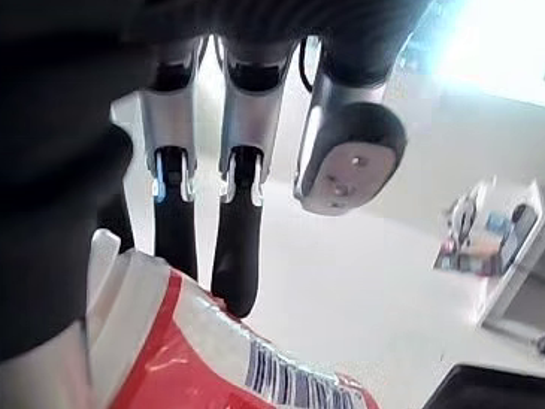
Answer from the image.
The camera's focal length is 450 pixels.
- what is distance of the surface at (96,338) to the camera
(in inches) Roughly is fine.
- 3 inches
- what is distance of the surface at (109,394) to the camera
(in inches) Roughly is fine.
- 3 inches
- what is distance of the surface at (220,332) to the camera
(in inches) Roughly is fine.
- 4 inches
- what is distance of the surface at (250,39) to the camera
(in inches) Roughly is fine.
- 4 inches
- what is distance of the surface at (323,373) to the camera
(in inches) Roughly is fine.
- 5 inches
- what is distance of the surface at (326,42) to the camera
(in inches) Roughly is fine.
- 4 inches
